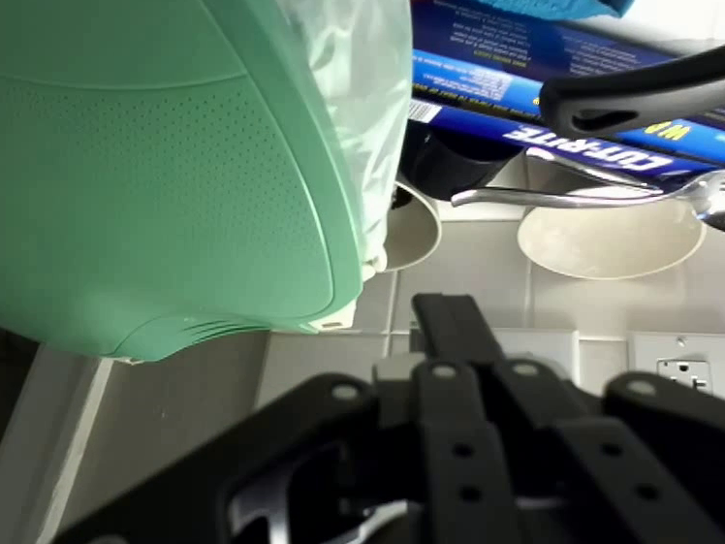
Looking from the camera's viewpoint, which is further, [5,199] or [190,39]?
[5,199]

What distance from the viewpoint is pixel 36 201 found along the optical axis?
0.856 feet

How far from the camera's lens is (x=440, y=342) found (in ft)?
0.47

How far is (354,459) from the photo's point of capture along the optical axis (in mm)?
121

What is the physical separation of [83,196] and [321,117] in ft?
0.33

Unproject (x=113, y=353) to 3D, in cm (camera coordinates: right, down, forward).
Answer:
(-12.5, 4.1, 35.1)

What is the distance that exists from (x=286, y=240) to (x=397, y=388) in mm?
121

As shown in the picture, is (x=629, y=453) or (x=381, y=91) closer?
(x=629, y=453)

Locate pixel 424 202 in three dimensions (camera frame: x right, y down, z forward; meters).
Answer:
(0.042, -0.048, 0.490)

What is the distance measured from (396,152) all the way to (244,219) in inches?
2.20

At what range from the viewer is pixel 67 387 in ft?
2.06

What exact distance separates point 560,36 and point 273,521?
38.1 cm

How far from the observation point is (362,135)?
0.714 ft

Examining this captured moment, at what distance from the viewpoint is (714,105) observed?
0.32 metres

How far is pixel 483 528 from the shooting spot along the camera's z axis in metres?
0.08

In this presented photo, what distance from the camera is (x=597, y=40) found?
426 mm

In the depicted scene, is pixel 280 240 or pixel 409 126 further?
pixel 409 126
